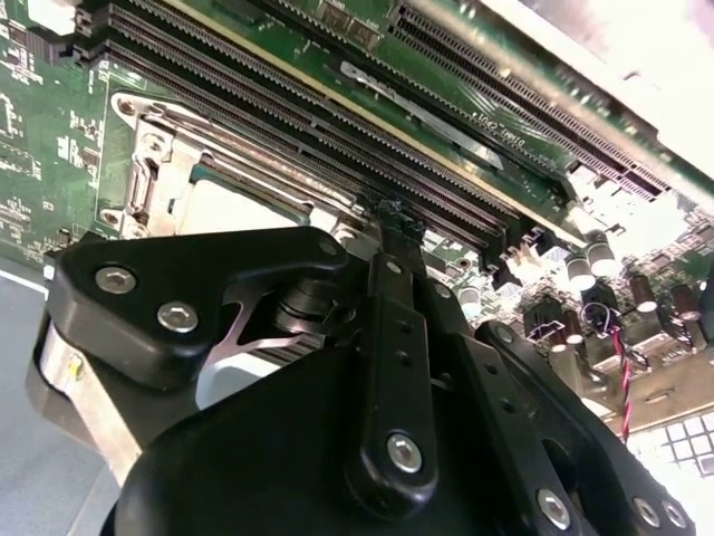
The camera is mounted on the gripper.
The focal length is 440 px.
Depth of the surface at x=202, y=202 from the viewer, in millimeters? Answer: 153 millimeters.
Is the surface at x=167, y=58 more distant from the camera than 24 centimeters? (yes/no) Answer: No.
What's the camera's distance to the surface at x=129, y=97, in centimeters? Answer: 13.4 centimeters.
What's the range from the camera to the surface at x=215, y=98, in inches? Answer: 5.0 inches.
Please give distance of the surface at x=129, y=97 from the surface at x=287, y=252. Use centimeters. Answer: 7.8 centimeters.
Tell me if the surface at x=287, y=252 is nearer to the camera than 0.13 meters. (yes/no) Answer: Yes.
